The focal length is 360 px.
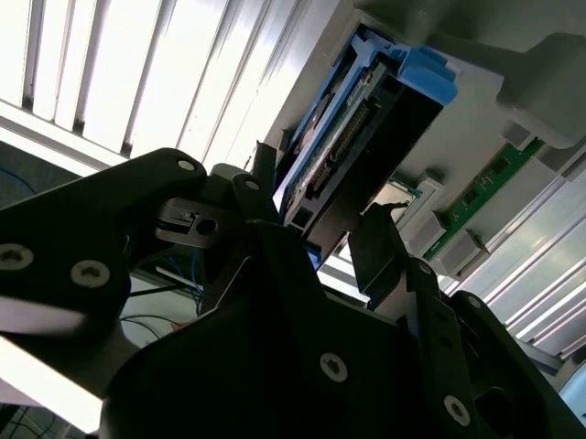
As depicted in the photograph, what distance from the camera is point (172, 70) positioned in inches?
10.17

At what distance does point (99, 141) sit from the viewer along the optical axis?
0.955 feet

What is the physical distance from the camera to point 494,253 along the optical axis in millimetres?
319

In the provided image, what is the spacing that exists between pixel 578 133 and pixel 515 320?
30.5cm

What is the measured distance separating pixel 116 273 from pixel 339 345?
43 mm

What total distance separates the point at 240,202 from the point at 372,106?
5.1cm

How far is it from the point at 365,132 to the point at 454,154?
0.594 ft

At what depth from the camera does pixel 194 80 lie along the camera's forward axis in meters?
0.261

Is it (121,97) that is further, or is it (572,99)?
(121,97)

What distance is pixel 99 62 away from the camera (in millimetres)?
259

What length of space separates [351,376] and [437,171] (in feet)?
0.804

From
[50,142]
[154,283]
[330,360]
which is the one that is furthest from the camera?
[154,283]

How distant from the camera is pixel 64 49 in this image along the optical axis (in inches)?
10.05

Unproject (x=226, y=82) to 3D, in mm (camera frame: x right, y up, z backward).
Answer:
(-47, 97, -260)

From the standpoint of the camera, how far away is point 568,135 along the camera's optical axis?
0.122 metres

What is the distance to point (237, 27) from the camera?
0.791ft

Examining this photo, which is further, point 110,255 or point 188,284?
point 188,284

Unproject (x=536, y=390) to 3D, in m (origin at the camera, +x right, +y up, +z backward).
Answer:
(0.059, -0.042, -0.086)

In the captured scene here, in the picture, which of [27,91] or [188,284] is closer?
[27,91]

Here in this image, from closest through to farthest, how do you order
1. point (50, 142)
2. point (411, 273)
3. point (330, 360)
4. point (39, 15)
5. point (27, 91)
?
point (330, 360) → point (411, 273) → point (39, 15) → point (27, 91) → point (50, 142)

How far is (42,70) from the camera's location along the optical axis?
264 mm

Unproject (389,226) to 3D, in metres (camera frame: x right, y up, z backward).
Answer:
(0.036, -0.003, -0.132)

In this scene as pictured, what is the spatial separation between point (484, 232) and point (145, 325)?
1.408 meters
